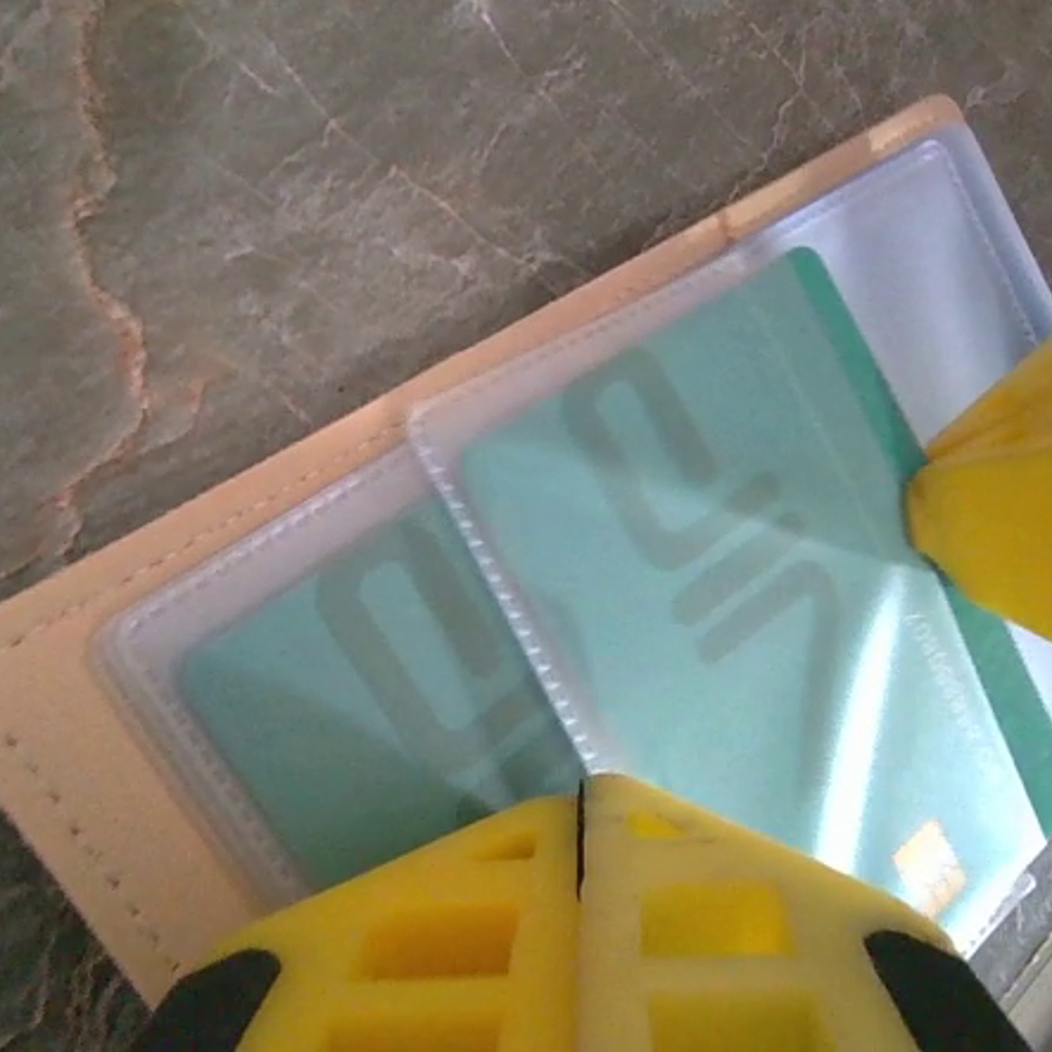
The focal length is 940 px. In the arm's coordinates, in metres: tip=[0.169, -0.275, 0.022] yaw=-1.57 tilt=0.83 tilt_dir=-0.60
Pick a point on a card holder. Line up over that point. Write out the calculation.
Card holder: pixel (27, 723)
Going straight down, the gripper lands at: (536, 816)
Offset right in the picture ≈ -0.051 m
Offset up in the picture ≈ 0.011 m
Picture right, in the arm's axes = (cos(yaw), sin(yaw)) = (cos(-1.57), sin(-1.57)) = (0.001, -1.000)
Picture up, in the arm's axes = (-sin(yaw), cos(yaw)) = (1.000, 0.001)
Move = offset right · picture right + offset up · picture up = -0.051 · (0.001, -1.000) + 0.011 · (1.000, 0.001) = (0.011, 0.051) m
Target = tip + move = (0.169, -0.275) + (0.011, 0.051) = (0.180, -0.224) m
Length of the move = √(0.011² + 0.051²) = 0.052 m
Already lined up (within 0.02 m)? 0.052 ≥ 0.02, so no
